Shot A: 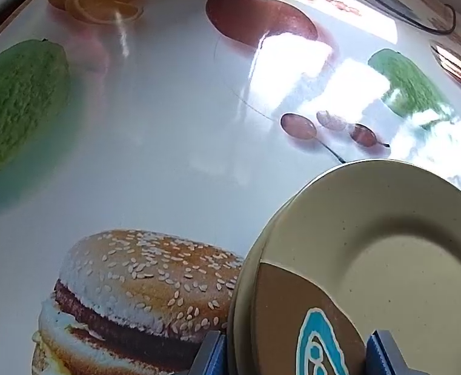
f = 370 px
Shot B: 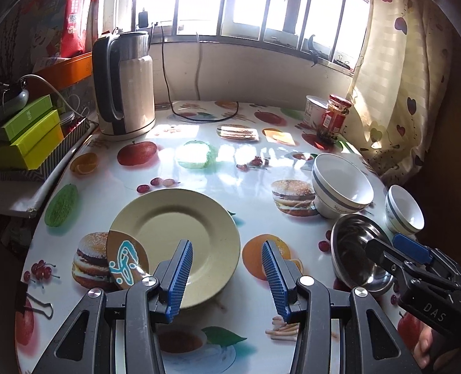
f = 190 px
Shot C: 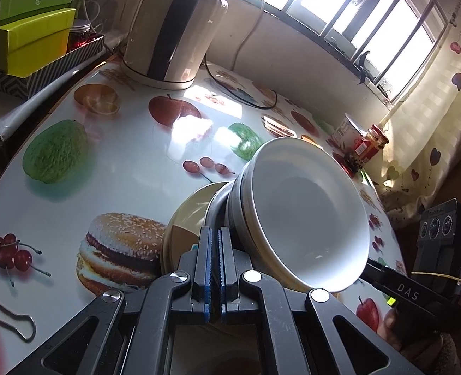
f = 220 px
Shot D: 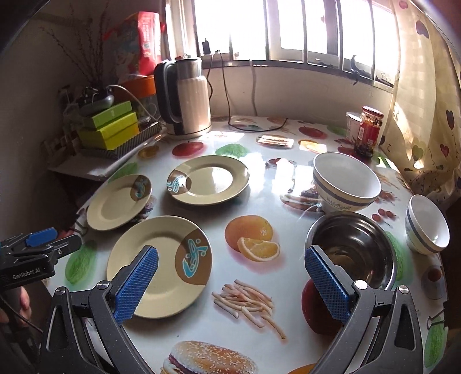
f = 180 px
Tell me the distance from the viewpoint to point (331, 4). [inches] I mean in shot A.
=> 11.8
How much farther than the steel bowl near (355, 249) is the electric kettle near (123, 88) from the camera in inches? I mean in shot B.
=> 2.3
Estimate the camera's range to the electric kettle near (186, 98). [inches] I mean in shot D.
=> 16.2
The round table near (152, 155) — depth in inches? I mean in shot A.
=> 6.4
